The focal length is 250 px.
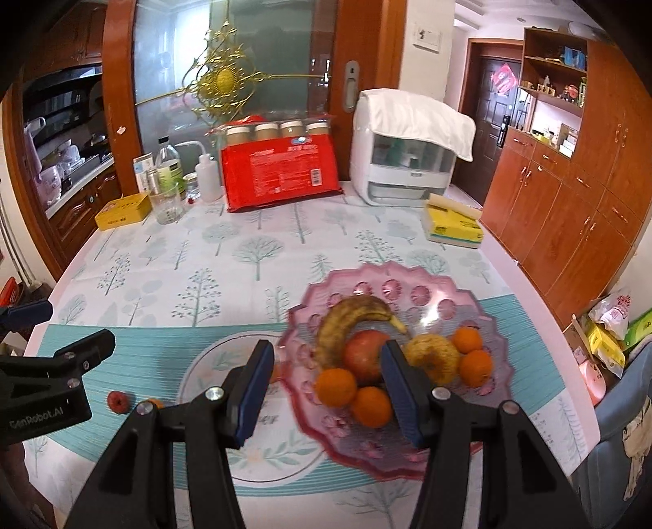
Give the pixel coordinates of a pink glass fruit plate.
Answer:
(424, 280)

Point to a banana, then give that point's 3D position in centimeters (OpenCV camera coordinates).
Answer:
(346, 318), at (2.3, 4.2, 27.6)

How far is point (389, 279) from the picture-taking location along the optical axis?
1.113 feet

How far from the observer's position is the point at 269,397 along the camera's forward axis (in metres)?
0.26

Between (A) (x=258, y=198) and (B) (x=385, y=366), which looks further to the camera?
(A) (x=258, y=198)

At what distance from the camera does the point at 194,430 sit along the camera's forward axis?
0.06m

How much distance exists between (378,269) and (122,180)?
868 millimetres

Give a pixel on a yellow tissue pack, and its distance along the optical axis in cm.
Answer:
(452, 224), 47.9 cm

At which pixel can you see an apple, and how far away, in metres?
(362, 354), 0.250 metres

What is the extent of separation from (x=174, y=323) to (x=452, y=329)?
1.318ft

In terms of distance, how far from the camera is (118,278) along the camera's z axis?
14.67 inches

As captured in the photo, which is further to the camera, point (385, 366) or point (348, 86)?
point (348, 86)

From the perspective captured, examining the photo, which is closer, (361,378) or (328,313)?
(361,378)

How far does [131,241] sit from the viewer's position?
461 millimetres

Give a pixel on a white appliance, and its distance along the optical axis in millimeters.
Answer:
[407, 150], 505 millimeters

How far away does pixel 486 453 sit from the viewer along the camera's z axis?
0.06m

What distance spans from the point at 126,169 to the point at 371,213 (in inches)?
31.26

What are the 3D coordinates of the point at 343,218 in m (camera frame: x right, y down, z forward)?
(0.038, -0.139, 0.550)

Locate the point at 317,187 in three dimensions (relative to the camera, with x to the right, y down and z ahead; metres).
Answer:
(-0.022, -0.227, 0.583)

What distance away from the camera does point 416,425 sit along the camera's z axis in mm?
66

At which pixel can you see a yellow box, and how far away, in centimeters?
(122, 209), 48.9 centimeters

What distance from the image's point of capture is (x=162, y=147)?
1.599ft

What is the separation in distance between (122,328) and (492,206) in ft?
8.15
